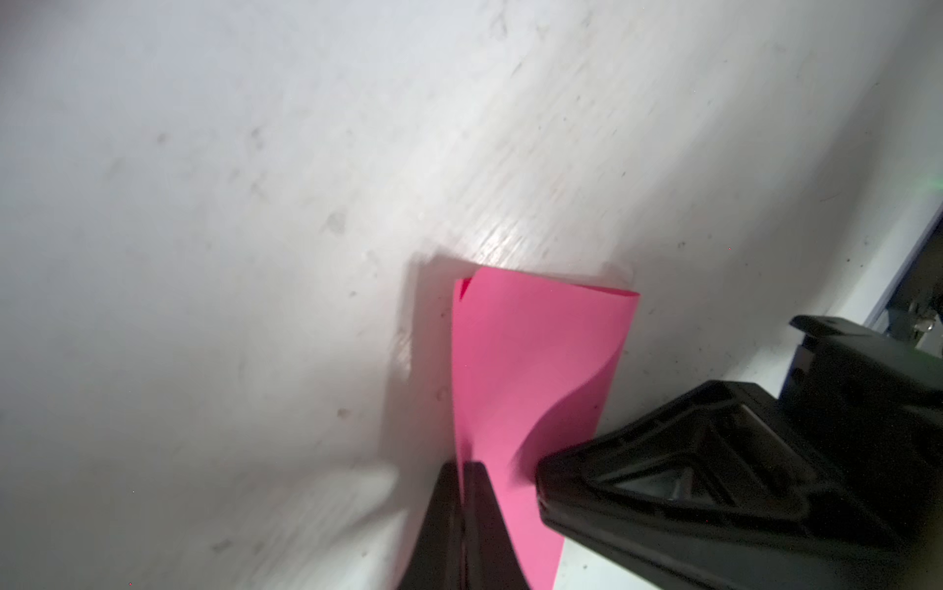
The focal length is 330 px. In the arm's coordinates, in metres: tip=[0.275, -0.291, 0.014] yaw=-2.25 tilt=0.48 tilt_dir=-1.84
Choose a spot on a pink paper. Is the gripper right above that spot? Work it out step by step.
Pink paper: pixel (538, 333)
Where the gripper would land: (463, 470)
Error right in the picture ≈ 0.024 m
Error up in the picture ≈ 0.037 m
Picture right, in the arm's axes = (cos(yaw), sin(yaw)) = (cos(-2.25), sin(-2.25)) = (-0.628, -0.778)
Picture up, in the arm's axes = (-sin(yaw), cos(yaw)) = (0.778, -0.628)
Move = error right * picture right + error up * picture up = 0.024 * (-0.628, -0.778) + 0.037 * (0.778, -0.628) = (0.014, -0.042) m
Goal = tip + move = (0.275, -0.291) + (0.014, -0.042) = (0.289, -0.333) m
Distance to move = sqrt(0.014^2 + (-0.042)^2) = 0.044 m
Lined up (within 0.02 m)? 0.044 >= 0.02, so no
